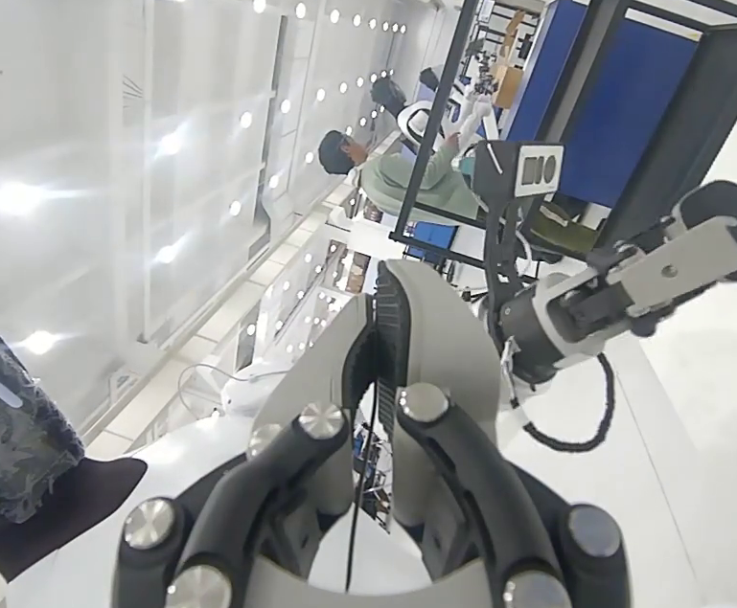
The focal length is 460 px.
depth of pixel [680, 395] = 0.5m
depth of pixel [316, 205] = 6.4m
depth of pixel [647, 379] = 1.8m
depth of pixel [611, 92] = 1.5m
